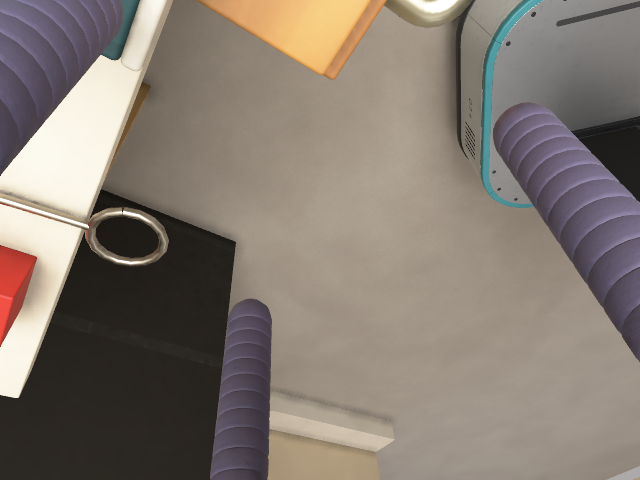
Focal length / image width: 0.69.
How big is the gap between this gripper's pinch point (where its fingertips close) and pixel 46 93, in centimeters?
7.9

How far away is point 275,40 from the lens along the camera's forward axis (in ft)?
0.50

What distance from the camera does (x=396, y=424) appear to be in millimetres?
2388

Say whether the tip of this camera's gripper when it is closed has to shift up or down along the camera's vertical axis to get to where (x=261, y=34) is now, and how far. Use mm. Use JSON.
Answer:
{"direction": "up", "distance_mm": 46}

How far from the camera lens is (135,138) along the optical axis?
46.32 inches

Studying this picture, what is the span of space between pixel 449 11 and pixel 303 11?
0.08m

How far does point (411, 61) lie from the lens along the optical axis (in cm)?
108.8

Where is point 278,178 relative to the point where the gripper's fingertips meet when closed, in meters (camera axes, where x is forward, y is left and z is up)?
(1.151, 0.112, 0.155)

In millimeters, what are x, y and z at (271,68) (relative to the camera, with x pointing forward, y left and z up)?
(1077, 116, 412)

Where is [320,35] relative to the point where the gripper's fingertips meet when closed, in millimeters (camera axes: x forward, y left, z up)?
(12, -8, 47)

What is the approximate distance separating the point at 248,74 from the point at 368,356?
1299 mm

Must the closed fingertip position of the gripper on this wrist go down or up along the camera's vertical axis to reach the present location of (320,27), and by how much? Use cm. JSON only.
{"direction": "up", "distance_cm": 4.9}

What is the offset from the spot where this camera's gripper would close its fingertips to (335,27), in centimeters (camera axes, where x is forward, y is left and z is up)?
(1.1, -1.3, 4.9)

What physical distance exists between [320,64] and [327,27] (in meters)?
0.01

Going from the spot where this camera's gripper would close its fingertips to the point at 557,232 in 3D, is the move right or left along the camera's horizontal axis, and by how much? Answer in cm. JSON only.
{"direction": "right", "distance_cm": 6.0}

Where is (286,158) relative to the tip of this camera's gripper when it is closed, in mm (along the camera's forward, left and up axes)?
(1108, 85, 204)

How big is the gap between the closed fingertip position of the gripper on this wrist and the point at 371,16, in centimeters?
6.6

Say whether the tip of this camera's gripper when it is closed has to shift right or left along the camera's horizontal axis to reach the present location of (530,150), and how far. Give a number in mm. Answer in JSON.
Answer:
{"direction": "right", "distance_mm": 60}

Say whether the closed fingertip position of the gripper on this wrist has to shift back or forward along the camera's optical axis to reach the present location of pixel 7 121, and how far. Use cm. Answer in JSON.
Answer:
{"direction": "back", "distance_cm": 8.1}

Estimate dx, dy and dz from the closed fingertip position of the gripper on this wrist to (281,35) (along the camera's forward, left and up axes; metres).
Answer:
(0.011, 0.005, 0.046)
